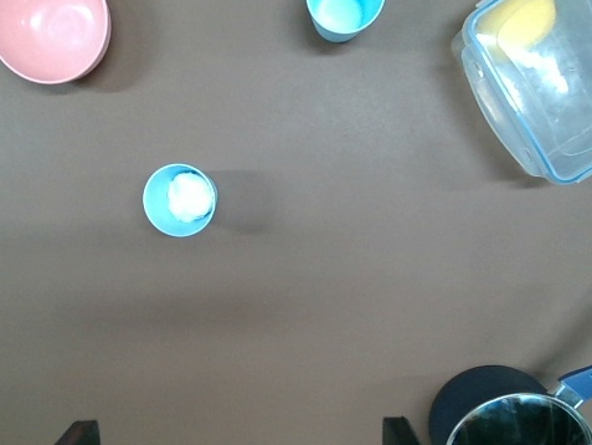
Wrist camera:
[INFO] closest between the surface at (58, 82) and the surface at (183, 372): surface at (58, 82)
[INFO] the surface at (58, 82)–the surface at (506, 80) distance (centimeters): 46.7
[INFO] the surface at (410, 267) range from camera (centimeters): 59.0
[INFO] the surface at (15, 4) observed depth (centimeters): 52.2
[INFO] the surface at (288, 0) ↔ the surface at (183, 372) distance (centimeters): 46.8
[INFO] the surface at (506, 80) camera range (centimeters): 49.8
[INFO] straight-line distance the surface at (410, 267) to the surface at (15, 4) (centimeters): 53.9
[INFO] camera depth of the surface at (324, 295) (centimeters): 59.5
